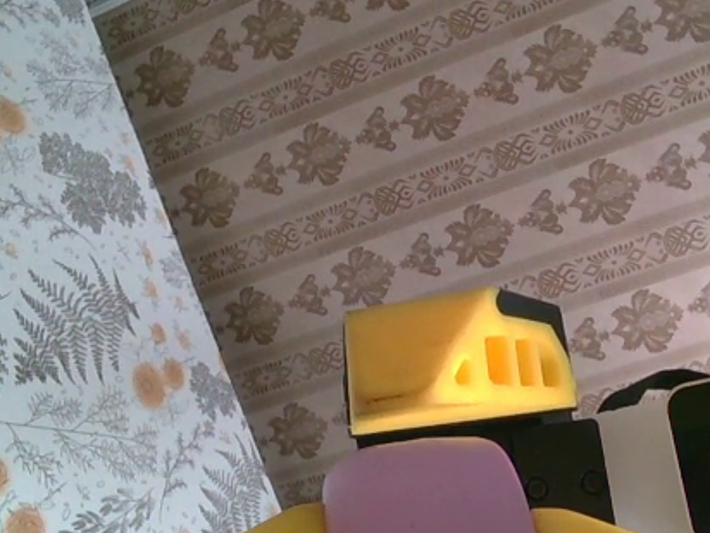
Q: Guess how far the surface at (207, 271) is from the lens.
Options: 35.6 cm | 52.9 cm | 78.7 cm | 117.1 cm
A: 78.7 cm
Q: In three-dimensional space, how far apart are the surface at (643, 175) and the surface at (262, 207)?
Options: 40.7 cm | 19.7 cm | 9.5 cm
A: 40.7 cm
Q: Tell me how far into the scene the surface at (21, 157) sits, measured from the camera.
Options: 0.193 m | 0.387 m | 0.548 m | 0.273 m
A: 0.548 m
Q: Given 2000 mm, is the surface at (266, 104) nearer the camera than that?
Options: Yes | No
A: Yes
